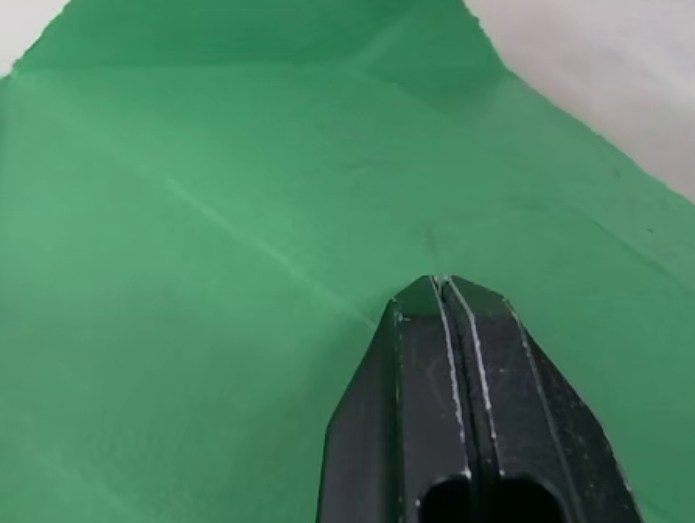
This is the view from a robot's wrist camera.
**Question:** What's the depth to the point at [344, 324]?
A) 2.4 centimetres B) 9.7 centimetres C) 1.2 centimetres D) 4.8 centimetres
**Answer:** B) 9.7 centimetres

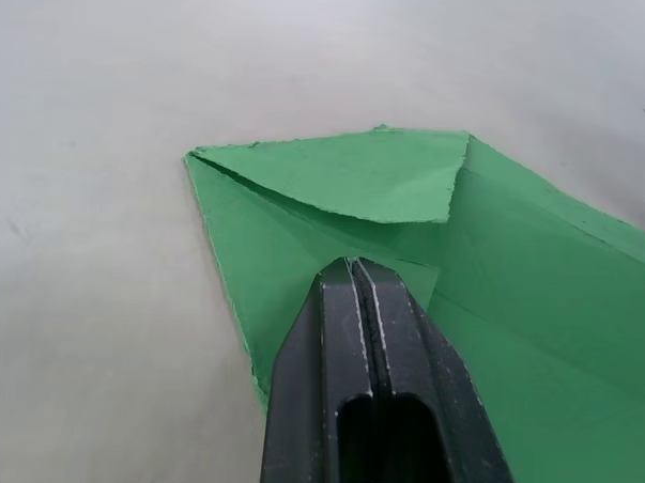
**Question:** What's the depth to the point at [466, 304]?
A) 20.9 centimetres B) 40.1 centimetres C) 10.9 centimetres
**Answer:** C) 10.9 centimetres

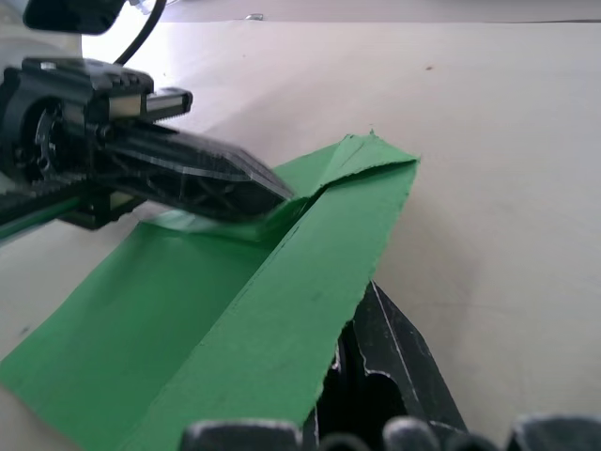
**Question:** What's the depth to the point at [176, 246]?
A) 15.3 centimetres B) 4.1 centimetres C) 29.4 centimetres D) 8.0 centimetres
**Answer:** A) 15.3 centimetres

